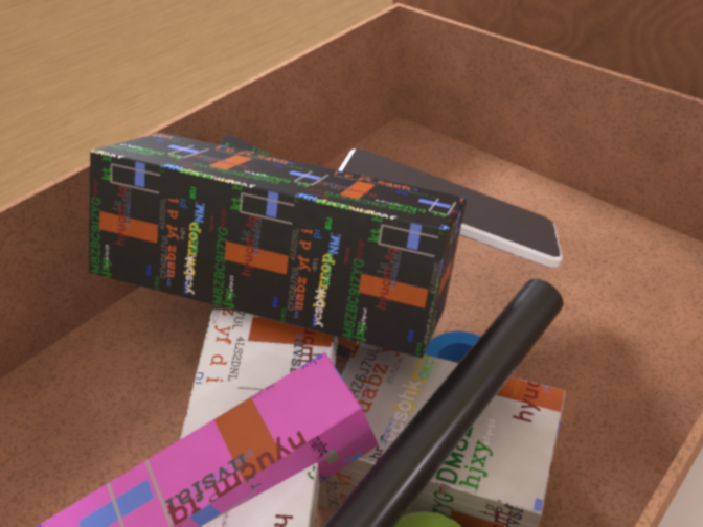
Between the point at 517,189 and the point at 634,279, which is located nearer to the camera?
the point at 634,279

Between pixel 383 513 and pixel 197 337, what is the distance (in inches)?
9.89

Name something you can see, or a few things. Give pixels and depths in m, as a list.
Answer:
- box (275,238): 0.363 m

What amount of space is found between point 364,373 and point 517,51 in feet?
1.10

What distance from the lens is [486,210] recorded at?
1.606ft

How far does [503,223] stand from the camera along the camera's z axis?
47.8cm

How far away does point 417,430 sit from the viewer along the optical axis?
335 mm

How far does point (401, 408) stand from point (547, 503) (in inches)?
4.31

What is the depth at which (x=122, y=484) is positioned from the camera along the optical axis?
1.101 feet

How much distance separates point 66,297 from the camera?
0.52m

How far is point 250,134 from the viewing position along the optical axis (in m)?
0.58

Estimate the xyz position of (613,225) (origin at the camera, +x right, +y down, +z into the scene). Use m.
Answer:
(0.223, -0.033, 0.594)

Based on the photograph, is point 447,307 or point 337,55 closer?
point 447,307

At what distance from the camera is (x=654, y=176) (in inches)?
22.48

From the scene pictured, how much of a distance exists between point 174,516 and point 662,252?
0.43 m

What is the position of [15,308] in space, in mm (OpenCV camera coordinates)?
(-224, 30, 487)

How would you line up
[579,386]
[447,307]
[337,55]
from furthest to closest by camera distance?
[337,55] > [447,307] > [579,386]

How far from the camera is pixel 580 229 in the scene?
0.59 metres
